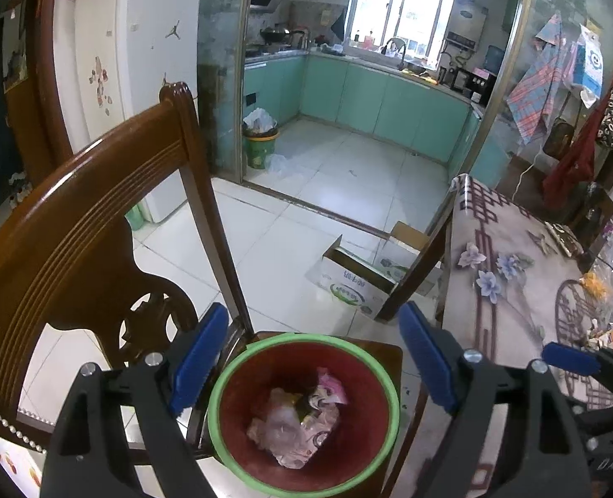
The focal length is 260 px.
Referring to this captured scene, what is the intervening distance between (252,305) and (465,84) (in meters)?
2.71

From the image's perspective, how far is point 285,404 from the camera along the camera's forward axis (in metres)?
0.42

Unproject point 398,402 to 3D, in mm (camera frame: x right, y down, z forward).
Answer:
(120, 207, 284)

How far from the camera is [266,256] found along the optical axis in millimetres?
1290

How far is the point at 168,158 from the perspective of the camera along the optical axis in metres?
0.25

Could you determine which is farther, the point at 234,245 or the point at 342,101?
the point at 342,101

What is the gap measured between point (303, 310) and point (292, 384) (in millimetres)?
650

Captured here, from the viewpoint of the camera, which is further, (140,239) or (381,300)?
(140,239)

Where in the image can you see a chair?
(82, 242)

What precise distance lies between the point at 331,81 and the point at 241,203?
5.371 feet

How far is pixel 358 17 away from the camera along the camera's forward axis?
1987 mm

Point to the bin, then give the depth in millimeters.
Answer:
(304,418), 416 millimeters

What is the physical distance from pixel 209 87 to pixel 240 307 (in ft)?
4.55

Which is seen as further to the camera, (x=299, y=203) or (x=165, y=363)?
(x=299, y=203)

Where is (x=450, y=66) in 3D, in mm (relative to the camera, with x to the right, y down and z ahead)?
(1500, -1897, 1871)

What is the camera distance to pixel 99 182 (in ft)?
0.58

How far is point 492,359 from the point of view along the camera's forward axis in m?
0.26

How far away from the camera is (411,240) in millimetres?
1200

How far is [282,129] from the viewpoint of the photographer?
7.520ft
